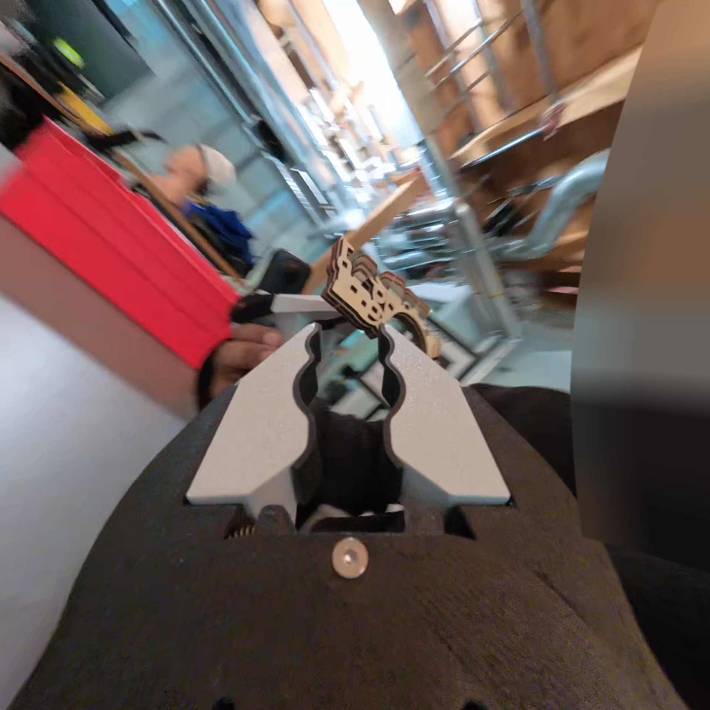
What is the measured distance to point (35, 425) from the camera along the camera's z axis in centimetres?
16.5

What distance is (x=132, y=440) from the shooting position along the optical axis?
21.6 cm

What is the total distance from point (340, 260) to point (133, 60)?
6.583 m

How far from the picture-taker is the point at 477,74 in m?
2.576

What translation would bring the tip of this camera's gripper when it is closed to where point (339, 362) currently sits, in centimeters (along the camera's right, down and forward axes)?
(-22.3, 12.2, 407.6)

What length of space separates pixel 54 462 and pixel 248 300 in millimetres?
143

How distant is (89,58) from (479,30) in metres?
5.092

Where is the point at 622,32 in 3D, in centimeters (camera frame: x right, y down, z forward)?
(160.0, -193.2, 178.4)

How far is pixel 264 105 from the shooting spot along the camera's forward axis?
14.752 feet

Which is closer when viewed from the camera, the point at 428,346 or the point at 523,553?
the point at 523,553

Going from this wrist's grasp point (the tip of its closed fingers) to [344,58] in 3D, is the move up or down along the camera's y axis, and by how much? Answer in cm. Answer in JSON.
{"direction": "up", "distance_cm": 349.8}

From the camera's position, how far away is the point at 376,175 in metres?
3.205

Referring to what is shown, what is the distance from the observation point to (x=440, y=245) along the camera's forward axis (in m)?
3.290

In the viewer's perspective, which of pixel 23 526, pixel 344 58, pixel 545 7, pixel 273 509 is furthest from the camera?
pixel 344 58

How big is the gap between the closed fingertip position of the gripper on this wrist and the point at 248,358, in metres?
0.088

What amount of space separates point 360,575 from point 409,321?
0.149 m

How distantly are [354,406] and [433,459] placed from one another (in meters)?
3.237

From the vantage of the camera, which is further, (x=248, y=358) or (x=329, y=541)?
(x=248, y=358)

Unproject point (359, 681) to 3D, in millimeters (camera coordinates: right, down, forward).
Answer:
(1, 42, 38)

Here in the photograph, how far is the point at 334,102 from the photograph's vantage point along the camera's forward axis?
387.5 centimetres

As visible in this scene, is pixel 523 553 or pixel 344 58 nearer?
pixel 523 553

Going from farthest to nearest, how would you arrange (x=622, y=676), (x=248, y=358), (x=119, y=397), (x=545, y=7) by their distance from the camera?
(x=545, y=7) > (x=119, y=397) > (x=248, y=358) > (x=622, y=676)

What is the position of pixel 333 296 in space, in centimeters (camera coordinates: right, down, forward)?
(-1.0, -2.8, 14.5)

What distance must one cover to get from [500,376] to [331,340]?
3298 millimetres

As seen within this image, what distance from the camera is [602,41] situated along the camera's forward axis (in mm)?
1872

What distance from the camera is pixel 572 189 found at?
1.853m

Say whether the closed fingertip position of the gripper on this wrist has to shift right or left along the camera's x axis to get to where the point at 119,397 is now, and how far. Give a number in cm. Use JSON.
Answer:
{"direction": "left", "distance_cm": 18.9}
